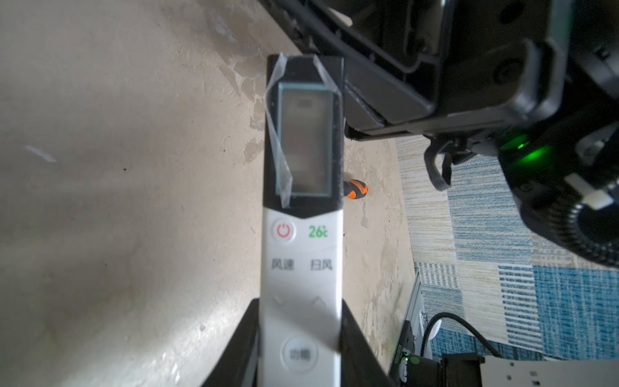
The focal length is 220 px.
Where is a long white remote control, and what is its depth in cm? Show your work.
Pixel: (299, 358)
Opposite edges: (262, 221), (342, 222)
Span in pixels = √((342 - 262)² + (222 - 221)²) = 80 px
Actual span ≈ 2.6 cm
Depth = focal length · actual span / span in pixels = 220 · 2.6 / 80 = 7.2 cm
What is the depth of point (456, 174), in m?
0.57
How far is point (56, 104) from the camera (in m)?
0.10
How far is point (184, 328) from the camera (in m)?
0.12
